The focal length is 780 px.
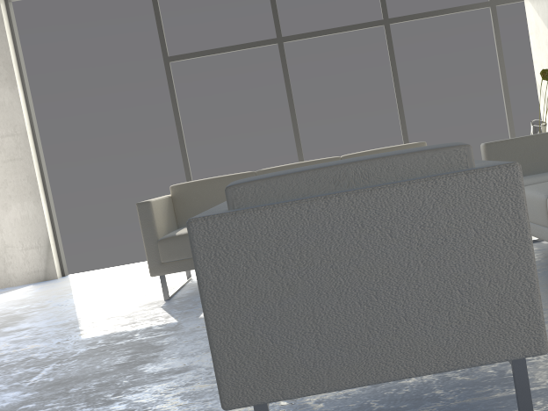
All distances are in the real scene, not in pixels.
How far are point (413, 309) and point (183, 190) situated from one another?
3581 millimetres

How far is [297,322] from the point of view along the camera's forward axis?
172cm

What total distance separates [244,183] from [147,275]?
4.45m

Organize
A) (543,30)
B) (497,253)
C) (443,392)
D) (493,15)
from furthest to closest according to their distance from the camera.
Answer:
(493,15) → (543,30) → (443,392) → (497,253)

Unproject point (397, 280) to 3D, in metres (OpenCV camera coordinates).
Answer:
(0.27, 0.17, 1.70)

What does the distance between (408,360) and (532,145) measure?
2801mm

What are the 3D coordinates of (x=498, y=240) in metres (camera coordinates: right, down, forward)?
(0.49, 0.08, 1.68)

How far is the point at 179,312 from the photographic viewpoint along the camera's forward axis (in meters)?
4.12

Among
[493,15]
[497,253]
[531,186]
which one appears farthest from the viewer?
[493,15]

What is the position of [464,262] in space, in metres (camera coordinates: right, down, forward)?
(0.42, 0.12, 1.69)

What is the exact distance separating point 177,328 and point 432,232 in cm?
220

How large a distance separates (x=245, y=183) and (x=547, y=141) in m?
2.88

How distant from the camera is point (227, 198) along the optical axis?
1780mm

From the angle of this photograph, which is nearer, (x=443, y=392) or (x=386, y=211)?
(x=386, y=211)

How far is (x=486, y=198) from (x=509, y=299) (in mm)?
232

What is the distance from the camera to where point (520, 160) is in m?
4.19

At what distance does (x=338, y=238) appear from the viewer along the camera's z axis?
1703 millimetres

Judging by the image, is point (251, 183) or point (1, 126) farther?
point (1, 126)

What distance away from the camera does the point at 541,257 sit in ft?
12.2

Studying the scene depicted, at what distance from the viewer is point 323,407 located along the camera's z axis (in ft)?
6.95

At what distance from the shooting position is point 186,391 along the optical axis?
2.56 meters

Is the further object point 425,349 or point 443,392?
point 443,392

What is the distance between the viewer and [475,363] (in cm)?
170
